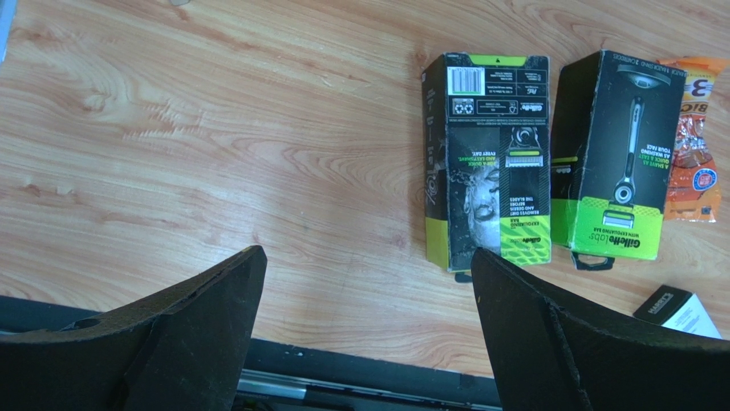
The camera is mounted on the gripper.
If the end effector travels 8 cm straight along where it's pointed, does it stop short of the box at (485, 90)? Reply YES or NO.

YES

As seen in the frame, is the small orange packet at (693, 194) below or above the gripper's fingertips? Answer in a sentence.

The small orange packet at (693, 194) appears above the gripper's fingertips in the frame.

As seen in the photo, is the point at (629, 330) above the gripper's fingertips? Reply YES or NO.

NO.

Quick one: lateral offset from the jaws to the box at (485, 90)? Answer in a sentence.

That's 9.5 cm right.

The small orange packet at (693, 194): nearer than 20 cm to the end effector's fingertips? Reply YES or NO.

NO

